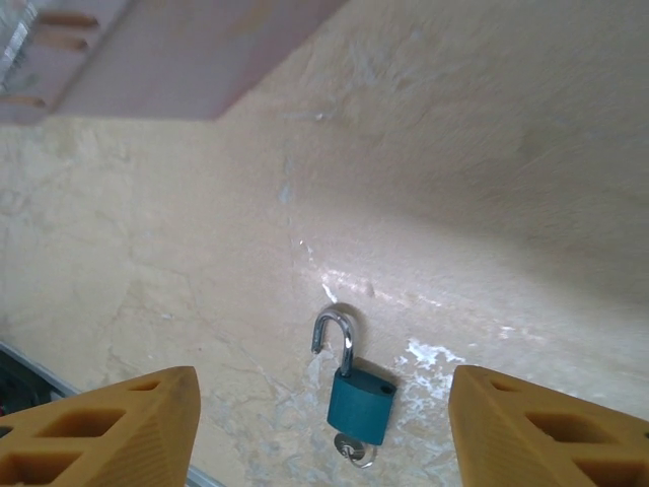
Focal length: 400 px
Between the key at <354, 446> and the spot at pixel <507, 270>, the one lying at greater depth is the key at <354, 446>.
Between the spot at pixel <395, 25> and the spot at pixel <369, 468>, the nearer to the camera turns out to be the spot at pixel <395, 25>.
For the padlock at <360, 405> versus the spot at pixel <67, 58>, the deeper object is the padlock at <360, 405>.
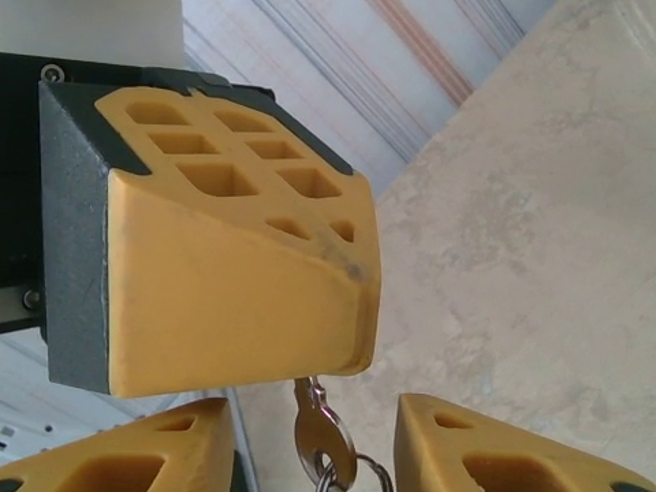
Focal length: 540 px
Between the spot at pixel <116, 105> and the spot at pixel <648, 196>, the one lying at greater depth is the spot at pixel <648, 196>.
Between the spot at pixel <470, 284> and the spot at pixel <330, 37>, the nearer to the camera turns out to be the spot at pixel <470, 284>.
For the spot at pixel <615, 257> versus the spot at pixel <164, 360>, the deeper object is the spot at pixel <615, 257>.
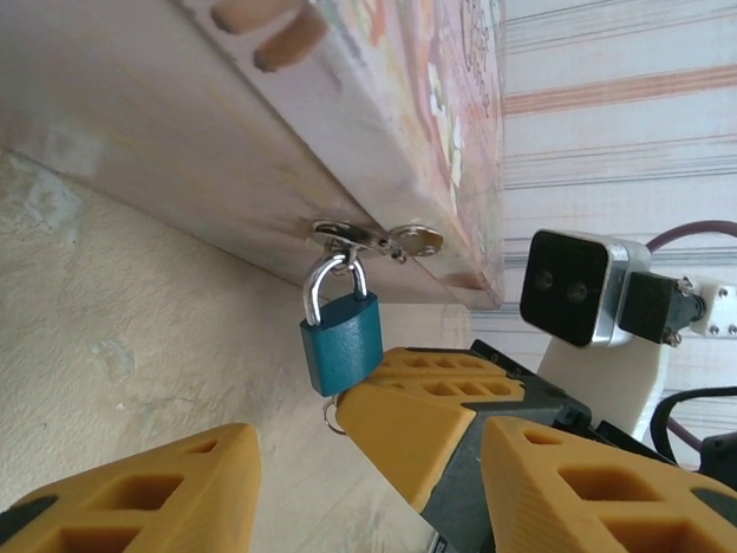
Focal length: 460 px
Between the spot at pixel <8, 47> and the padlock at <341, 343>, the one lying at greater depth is the padlock at <341, 343>.
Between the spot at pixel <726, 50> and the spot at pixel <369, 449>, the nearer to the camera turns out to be the spot at pixel <369, 449>.
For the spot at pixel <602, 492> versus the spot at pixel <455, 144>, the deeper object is the spot at pixel <455, 144>.
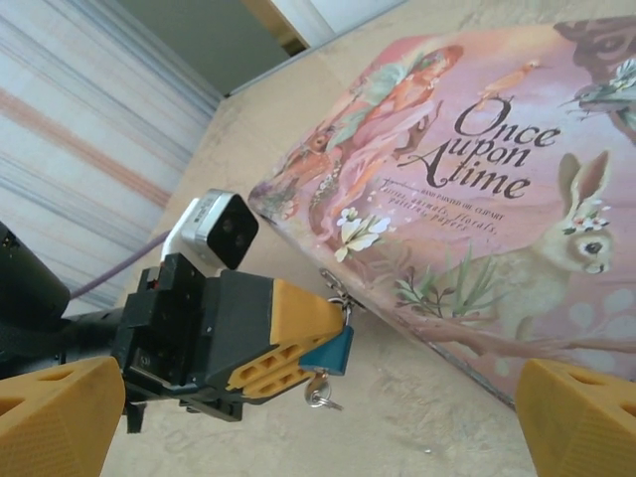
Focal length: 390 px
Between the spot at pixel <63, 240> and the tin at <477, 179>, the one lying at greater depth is the spot at pixel <63, 240>.
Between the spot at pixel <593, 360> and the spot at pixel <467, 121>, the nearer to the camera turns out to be the spot at pixel <593, 360>.
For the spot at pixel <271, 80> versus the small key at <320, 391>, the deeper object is the spot at pixel <271, 80>.
